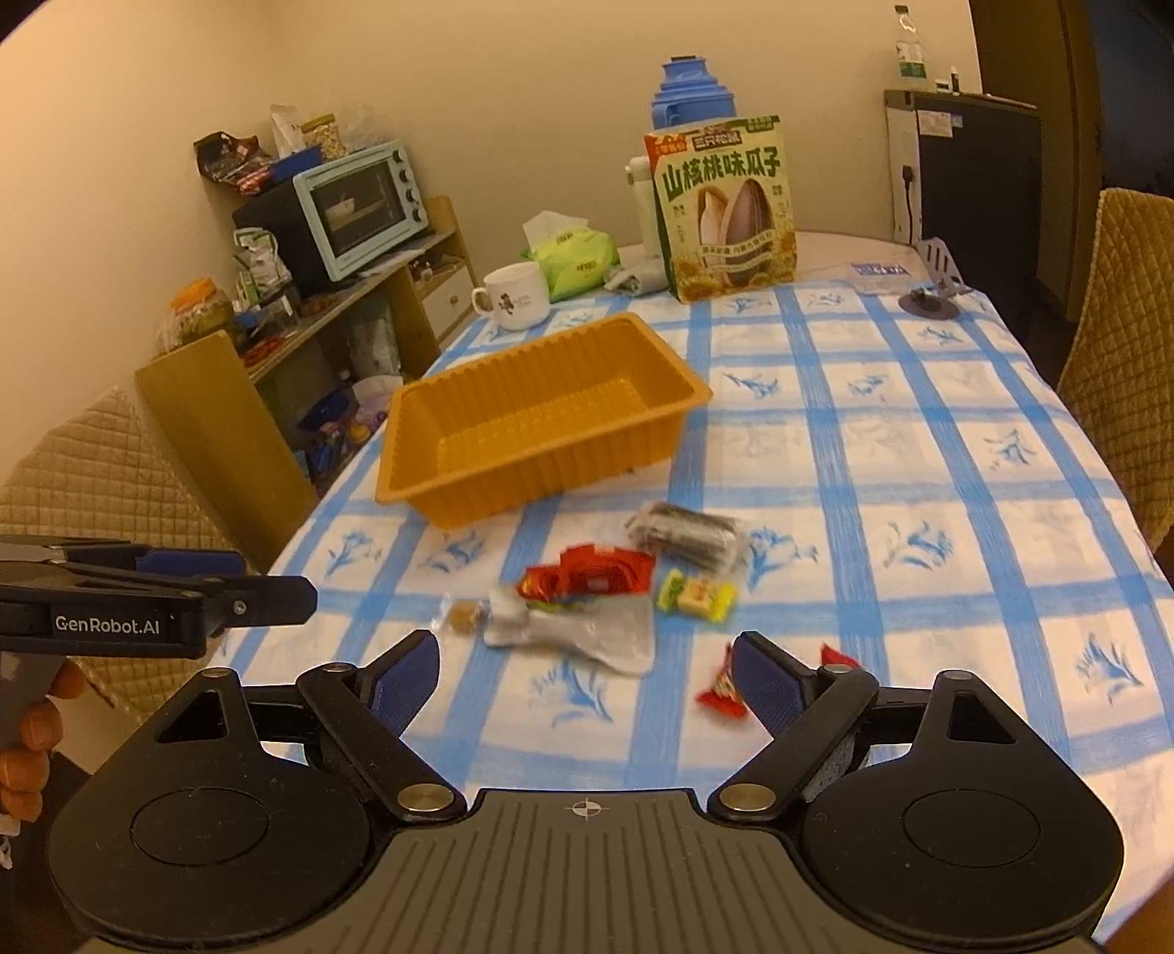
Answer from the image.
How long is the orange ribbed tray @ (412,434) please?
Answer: about 0.273 m
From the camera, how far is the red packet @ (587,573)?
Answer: about 0.358 m
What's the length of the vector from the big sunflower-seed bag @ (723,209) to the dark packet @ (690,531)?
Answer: about 0.493 m
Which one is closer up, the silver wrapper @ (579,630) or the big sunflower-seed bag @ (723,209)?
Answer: the silver wrapper
